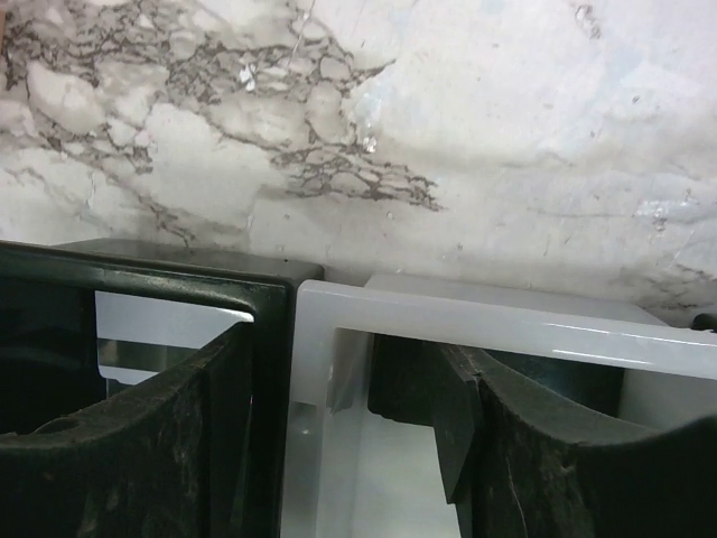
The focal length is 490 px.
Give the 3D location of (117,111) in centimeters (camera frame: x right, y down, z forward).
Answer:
(-10.2, -6.7, 20.6)

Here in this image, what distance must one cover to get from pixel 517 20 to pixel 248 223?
128 mm

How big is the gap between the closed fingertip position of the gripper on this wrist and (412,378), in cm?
5.4

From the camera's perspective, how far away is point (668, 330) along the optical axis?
4.58 inches

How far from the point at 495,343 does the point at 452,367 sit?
0.016 meters

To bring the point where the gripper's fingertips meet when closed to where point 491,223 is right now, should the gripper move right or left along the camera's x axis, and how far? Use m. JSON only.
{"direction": "right", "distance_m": 0.057}

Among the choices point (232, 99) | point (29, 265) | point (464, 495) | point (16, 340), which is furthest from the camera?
point (232, 99)

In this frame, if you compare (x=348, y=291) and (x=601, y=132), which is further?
(x=601, y=132)

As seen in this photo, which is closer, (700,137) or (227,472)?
(227,472)

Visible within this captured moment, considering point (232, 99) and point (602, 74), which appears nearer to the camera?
point (602, 74)

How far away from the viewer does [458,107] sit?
182mm

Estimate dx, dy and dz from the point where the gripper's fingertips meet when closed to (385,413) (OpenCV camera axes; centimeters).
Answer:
(1.6, 3.9, 4.6)

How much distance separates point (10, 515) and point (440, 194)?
0.164m

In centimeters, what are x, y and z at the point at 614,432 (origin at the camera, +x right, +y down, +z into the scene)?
(3.5, 2.2, 6.6)

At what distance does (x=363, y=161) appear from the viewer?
191mm

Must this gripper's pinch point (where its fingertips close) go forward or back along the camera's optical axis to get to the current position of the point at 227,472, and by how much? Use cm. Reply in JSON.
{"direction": "back", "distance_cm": 3.5}

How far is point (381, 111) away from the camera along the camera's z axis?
0.187 metres

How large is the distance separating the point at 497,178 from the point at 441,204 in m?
0.023

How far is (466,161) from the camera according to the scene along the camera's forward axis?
0.606 ft

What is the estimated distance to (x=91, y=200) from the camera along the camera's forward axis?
0.704ft

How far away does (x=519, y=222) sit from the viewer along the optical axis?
18.5 cm

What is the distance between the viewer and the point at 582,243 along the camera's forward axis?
0.182 metres

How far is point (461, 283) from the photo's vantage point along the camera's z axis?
7.53 inches

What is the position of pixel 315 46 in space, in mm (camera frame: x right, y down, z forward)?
(-16, -86, 187)

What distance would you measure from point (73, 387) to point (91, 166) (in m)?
0.094

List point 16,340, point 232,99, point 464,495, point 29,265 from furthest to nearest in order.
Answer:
point 232,99 → point 16,340 → point 29,265 → point 464,495

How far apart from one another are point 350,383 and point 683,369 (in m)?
0.090
